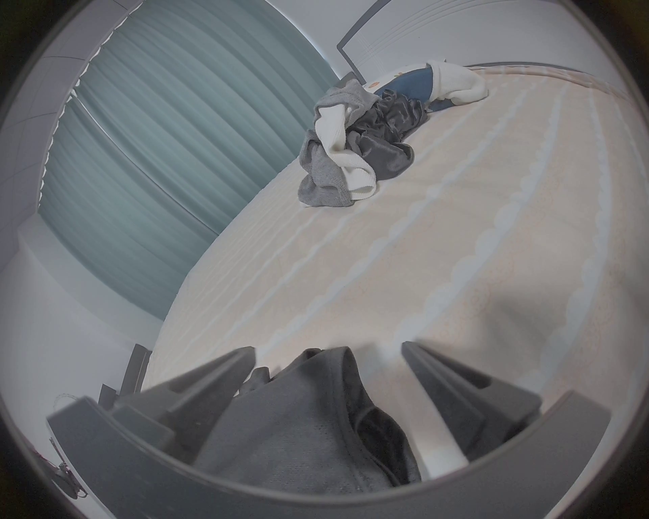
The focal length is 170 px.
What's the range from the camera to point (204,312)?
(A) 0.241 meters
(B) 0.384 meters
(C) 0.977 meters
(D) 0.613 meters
B
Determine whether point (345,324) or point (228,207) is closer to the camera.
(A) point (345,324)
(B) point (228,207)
A
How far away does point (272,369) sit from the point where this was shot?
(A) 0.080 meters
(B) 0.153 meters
B
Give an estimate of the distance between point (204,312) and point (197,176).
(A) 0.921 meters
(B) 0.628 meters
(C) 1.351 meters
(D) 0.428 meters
C
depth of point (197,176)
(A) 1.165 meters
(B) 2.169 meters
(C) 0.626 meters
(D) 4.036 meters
A
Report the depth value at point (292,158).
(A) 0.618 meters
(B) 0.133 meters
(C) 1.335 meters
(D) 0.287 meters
C
